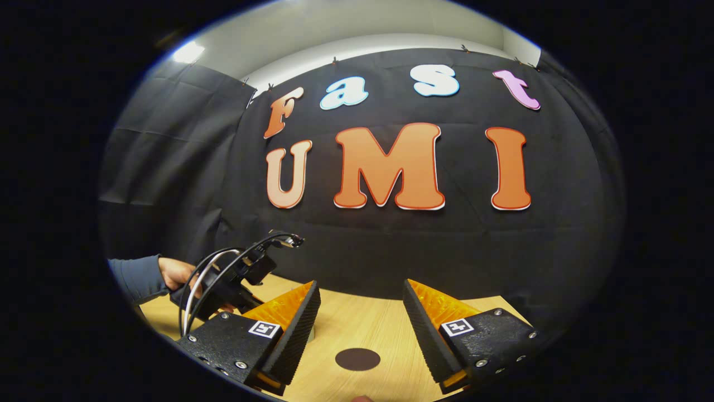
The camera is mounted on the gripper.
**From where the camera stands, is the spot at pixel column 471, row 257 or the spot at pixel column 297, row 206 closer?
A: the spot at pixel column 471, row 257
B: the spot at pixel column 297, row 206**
A

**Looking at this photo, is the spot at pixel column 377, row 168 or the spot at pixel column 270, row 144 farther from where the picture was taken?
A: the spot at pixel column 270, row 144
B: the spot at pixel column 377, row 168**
A

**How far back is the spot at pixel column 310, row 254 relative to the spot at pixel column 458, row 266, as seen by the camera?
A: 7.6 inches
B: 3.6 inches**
A

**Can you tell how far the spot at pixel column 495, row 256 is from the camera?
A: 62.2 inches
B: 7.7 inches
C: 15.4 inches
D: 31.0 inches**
C

